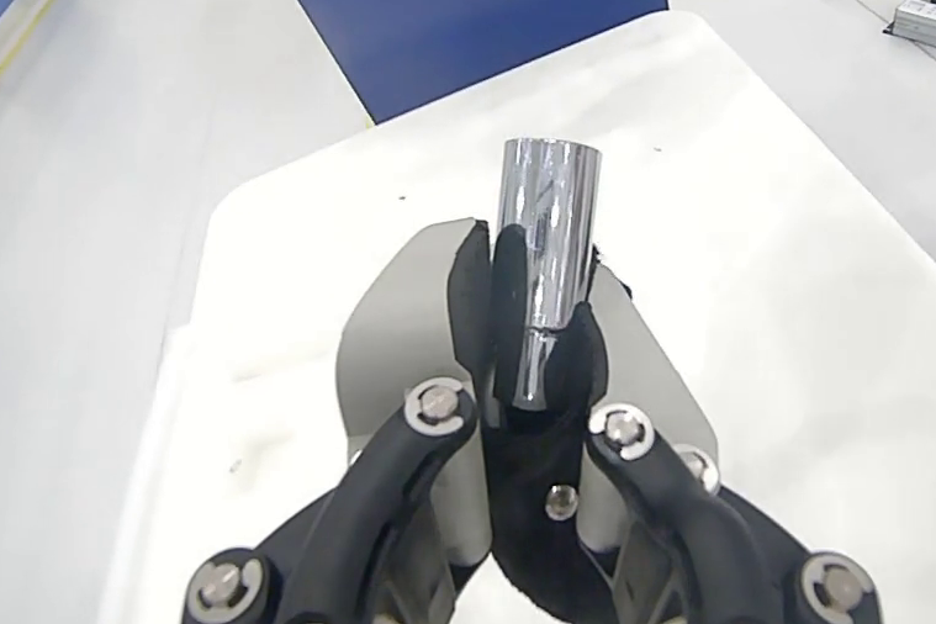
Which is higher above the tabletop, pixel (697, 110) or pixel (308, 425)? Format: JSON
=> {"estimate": "pixel (308, 425)"}
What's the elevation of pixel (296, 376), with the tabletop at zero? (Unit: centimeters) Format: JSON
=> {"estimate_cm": 2.9}
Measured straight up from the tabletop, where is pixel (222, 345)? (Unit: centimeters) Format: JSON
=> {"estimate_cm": 3.2}
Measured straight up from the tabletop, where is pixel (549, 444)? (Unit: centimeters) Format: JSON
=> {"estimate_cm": 25.8}
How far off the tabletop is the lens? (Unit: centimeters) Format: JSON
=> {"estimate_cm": 35.8}
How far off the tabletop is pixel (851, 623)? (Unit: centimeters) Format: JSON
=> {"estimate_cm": 27.2}
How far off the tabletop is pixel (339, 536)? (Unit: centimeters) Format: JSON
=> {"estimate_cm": 29.3}
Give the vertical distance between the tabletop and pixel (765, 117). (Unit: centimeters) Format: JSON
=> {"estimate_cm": 0.0}
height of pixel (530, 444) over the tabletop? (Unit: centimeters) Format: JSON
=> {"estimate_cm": 25.9}
